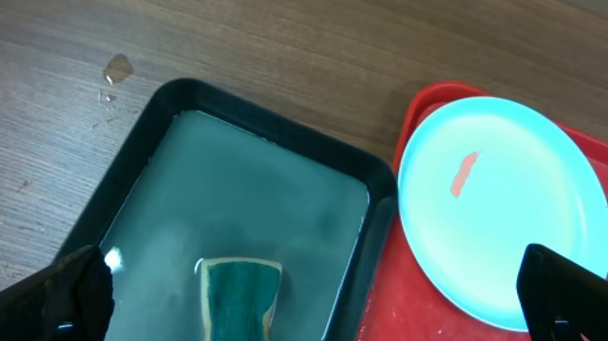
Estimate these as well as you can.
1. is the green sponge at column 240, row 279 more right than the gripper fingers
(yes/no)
no
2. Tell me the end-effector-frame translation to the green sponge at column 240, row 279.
left 4.9 cm / down 14.0 cm / forward 12.7 cm
